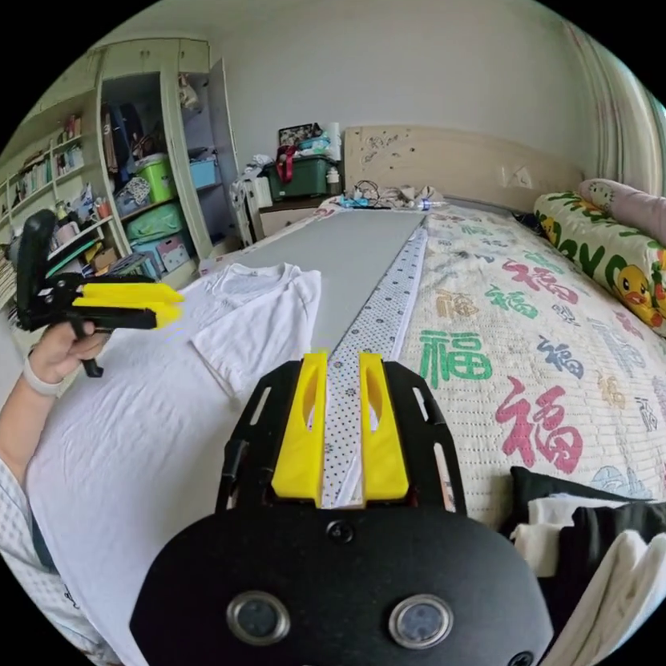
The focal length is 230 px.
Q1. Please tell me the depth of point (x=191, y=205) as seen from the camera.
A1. about 2306 mm

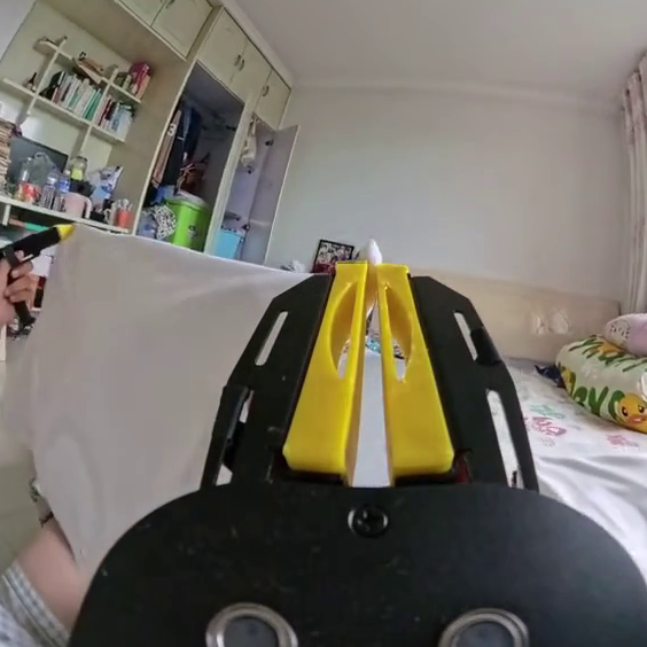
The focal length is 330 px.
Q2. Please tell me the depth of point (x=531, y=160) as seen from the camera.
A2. about 2748 mm

